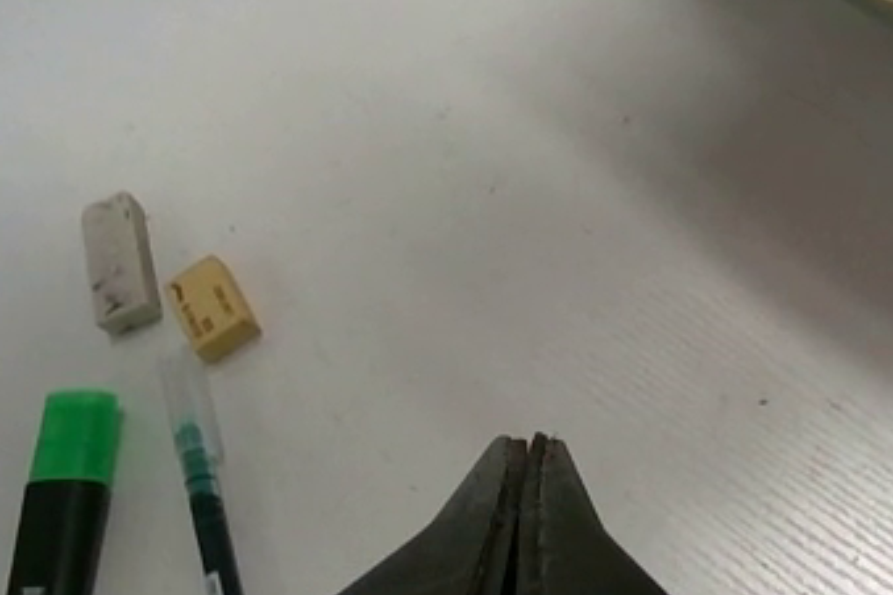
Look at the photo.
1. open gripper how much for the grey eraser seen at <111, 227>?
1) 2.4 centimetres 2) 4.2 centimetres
1
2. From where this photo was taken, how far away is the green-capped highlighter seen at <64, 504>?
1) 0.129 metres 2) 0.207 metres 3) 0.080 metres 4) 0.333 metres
4
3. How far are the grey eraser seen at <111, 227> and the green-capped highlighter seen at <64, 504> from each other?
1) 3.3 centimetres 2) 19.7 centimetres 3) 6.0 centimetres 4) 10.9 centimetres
4
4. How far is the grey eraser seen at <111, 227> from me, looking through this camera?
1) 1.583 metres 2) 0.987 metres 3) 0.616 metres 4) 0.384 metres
4
